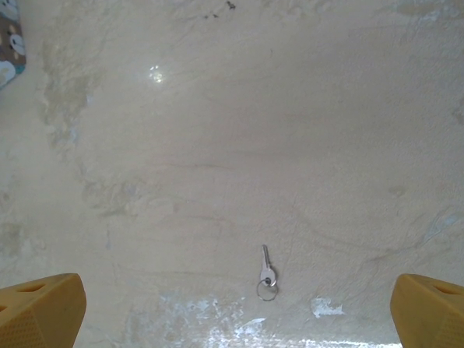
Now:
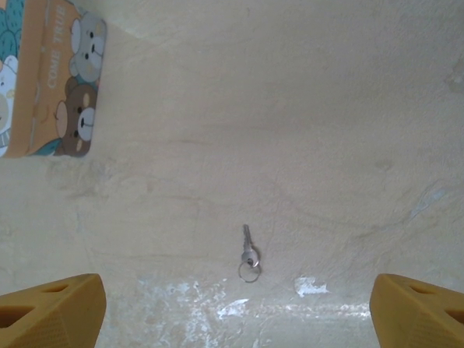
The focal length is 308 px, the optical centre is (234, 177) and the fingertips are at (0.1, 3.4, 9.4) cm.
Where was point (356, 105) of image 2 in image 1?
[370, 135]
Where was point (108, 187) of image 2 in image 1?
[138, 206]
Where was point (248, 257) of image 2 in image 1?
[266, 276]
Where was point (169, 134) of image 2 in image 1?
[196, 158]
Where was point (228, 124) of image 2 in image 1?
[250, 150]
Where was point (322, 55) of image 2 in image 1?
[338, 90]
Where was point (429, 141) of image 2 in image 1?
[439, 169]
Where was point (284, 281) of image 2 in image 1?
[301, 301]
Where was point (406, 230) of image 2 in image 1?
[420, 254]
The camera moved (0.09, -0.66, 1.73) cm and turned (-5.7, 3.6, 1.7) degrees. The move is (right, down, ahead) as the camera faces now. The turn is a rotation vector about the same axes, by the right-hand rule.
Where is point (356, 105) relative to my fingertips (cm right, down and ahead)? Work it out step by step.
Same point in image 1: (370, 135)
Lens distortion: small
Without the rotation = (370, 135) rotated by (5.7, -3.6, -1.7) degrees = (348, 101)
Parallax in x = 348 - 356 = -8 px, too small to triangulate
Depth ≈ 19.3 cm
Right of the camera = (x - centre x) · depth / focal length = (356 - 234) · 19.3 / 308 = 7.6 cm
Down from the camera = (y - centre y) · depth / focal length = (105 - 177) · 19.3 / 308 = -4.5 cm
Offset = (right, down, depth) - fingertips = (7.6, -4.5, 19.3) - (0.1, 3.4, 9.4) = (7.5, -7.9, 9.9) cm
Between the fingers? no
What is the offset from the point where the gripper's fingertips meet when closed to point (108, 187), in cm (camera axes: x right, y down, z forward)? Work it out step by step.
Same point in image 1: (138, 206)
Lens distortion: small
Without the rotation = (138, 206) rotated by (5.7, -3.6, -1.7) degrees = (117, 179)
Parallax in x = 117 - 108 = 9 px, too small to triangulate
Depth ≈ 27.0 cm
Right of the camera = (x - centre x) · depth / focal length = (108 - 234) · 27.0 / 308 = -11.0 cm
Down from the camera = (y - centre y) · depth / focal length = (187 - 177) · 27.0 / 308 = 0.9 cm
Offset = (right, down, depth) - fingertips = (-11.0, 0.9, 27.0) - (0.1, 3.4, 9.4) = (-11.1, -2.5, 17.6) cm
Between the fingers? no
